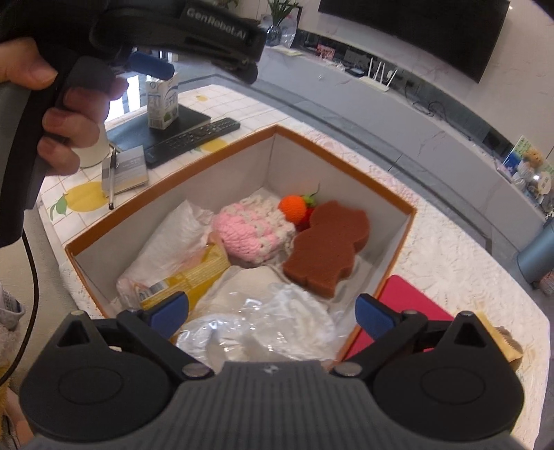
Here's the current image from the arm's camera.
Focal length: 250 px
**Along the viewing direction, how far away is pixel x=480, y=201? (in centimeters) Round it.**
It's 124 centimeters away.

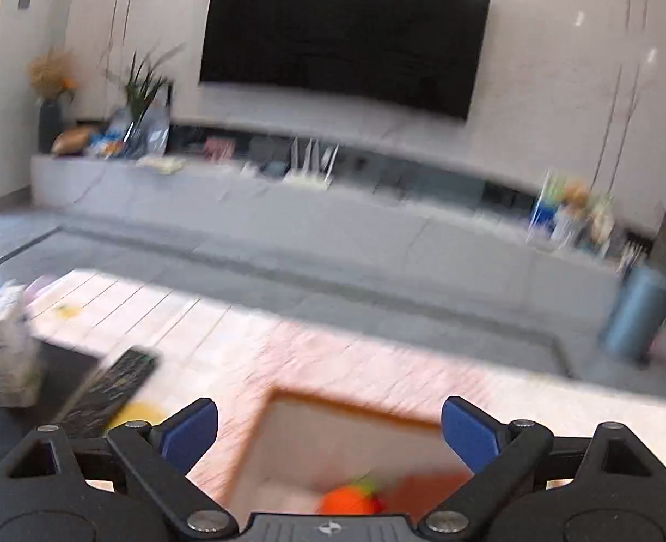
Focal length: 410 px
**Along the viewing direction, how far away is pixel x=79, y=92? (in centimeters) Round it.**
It's 183 centimeters away.

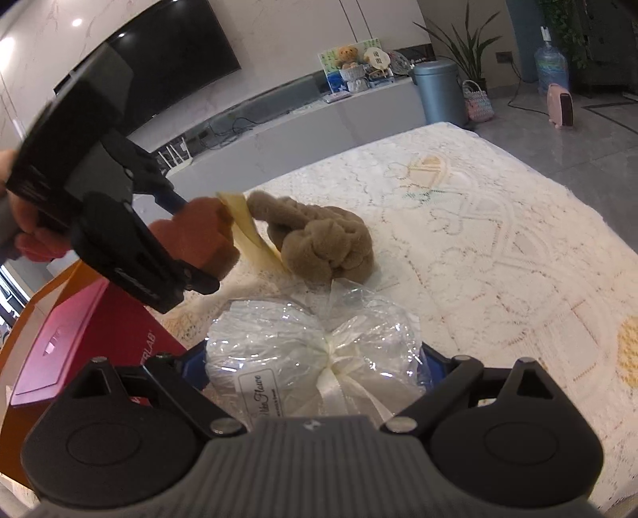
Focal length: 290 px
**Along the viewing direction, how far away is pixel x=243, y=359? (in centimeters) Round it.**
It's 10 centimeters away.

